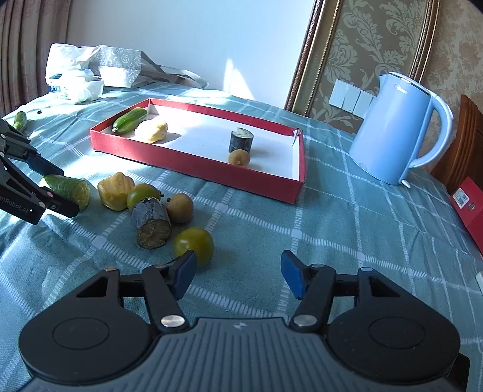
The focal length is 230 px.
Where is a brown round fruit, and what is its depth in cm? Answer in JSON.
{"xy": [180, 204], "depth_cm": 21.5}
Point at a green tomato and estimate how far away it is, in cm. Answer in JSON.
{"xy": [195, 238], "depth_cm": 18.1}
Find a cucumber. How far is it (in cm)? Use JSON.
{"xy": [128, 121], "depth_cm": 32.9}
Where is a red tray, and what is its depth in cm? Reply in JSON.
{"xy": [264, 177], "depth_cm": 26.5}
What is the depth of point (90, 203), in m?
0.216
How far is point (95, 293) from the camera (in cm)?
7.0
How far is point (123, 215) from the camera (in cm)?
21.7
